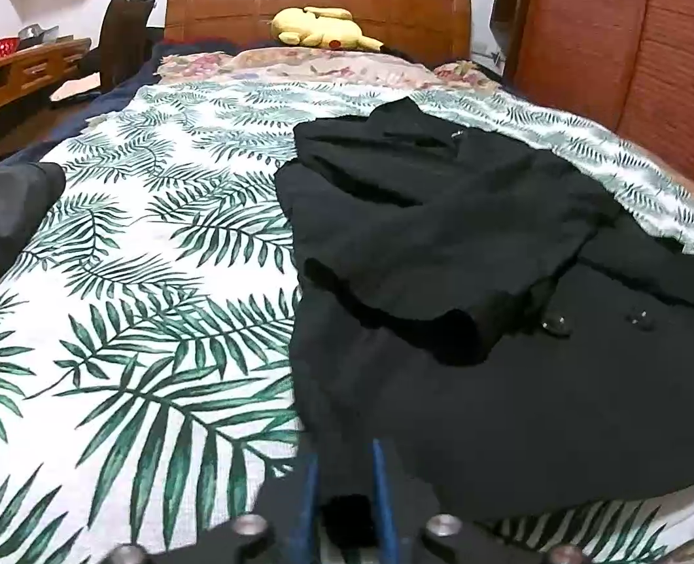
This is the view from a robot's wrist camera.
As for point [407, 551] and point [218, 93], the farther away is point [218, 93].
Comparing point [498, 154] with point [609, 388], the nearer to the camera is point [609, 388].
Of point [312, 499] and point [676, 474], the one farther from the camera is point [676, 474].
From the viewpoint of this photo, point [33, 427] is 5.0 inches away.
